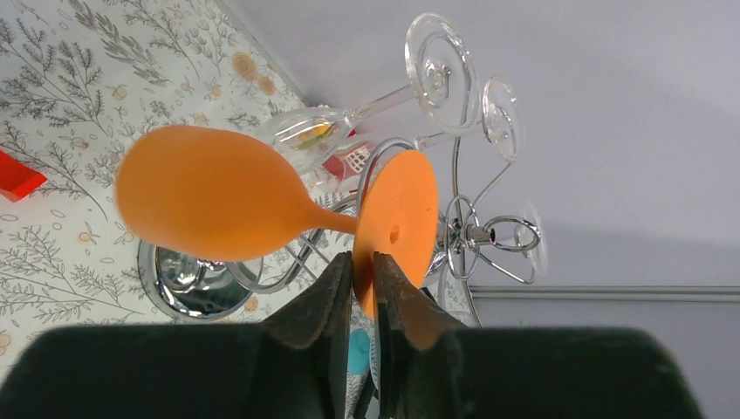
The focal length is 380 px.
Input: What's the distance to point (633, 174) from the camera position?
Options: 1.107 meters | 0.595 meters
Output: 0.595 meters
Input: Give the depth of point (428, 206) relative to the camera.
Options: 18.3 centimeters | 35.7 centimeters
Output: 18.3 centimeters
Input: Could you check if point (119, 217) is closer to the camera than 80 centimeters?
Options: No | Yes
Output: Yes
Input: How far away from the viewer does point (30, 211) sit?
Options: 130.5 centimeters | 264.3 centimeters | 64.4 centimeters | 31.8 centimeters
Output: 31.8 centimeters
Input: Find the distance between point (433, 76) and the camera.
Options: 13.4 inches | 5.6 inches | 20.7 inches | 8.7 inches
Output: 8.7 inches
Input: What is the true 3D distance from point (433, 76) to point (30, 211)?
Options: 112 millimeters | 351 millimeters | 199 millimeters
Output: 351 millimeters
